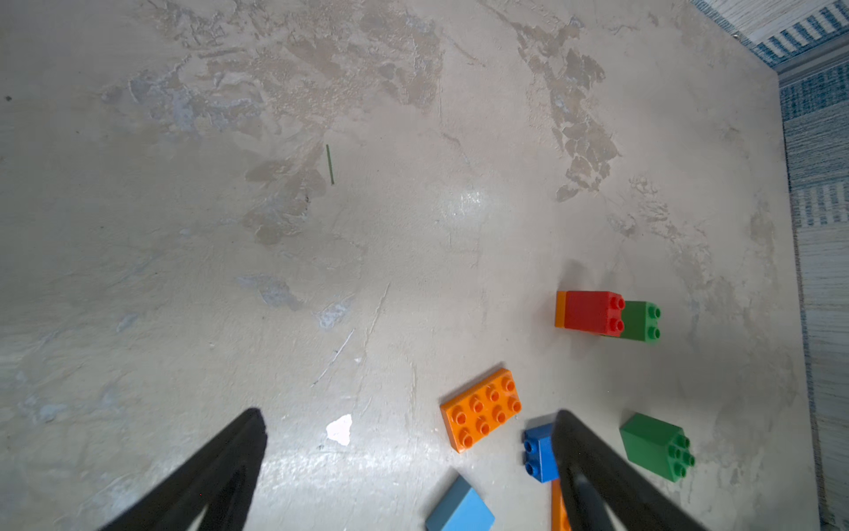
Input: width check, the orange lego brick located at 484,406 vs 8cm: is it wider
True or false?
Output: False
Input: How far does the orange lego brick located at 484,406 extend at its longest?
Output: About 6.2cm.
